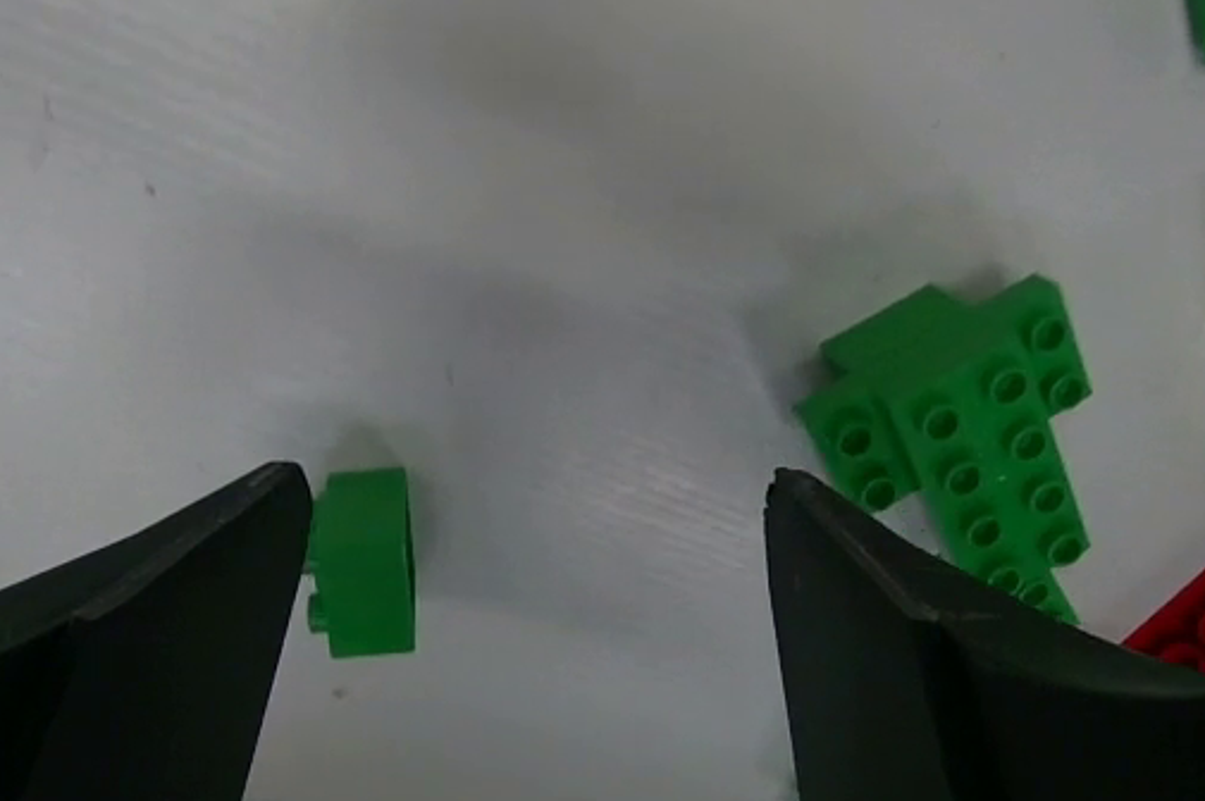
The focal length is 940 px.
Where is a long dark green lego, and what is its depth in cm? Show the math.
Pixel: (359, 542)
Opposite edges: (361, 473), (361, 654)
Span in the image = 654 - 473 = 181 px
Real span ~ 4.1 cm
Depth = focal length * real span / span in the image = 940 * 4.1 / 181 = 21.3 cm
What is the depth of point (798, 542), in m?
0.123
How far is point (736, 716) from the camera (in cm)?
27.5
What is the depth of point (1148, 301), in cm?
24.1
